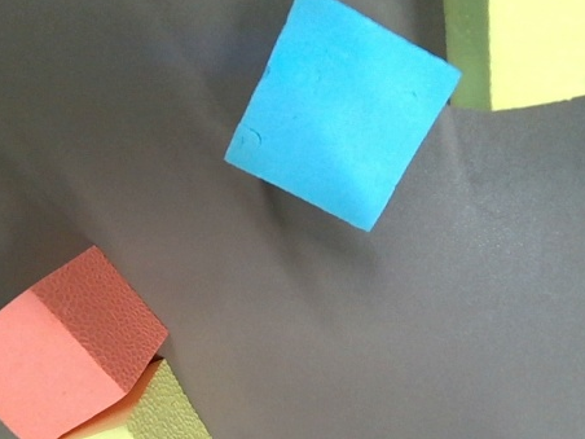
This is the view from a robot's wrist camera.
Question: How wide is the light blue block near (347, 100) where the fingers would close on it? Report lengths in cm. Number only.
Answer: 5.6

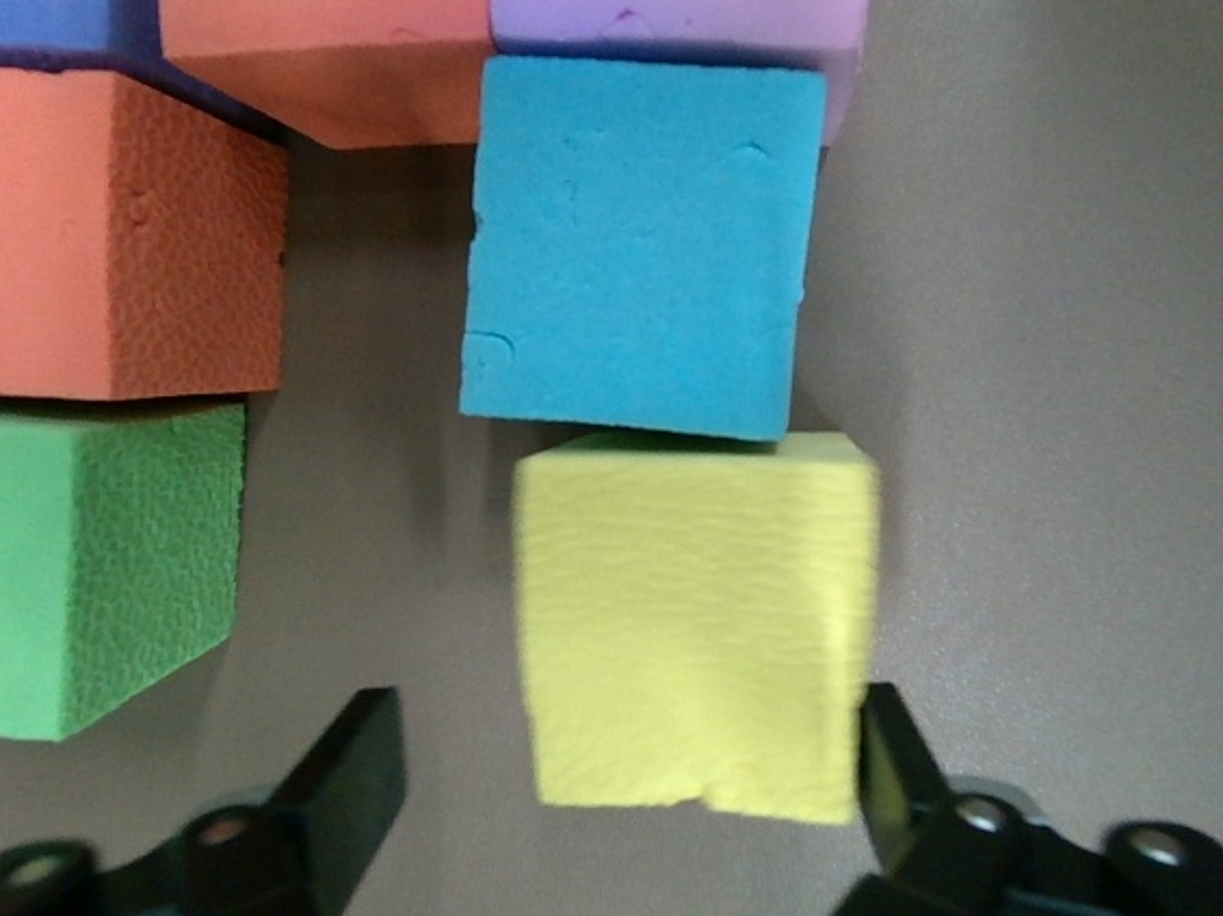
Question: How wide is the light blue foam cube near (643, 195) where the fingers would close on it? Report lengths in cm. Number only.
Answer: 5.5

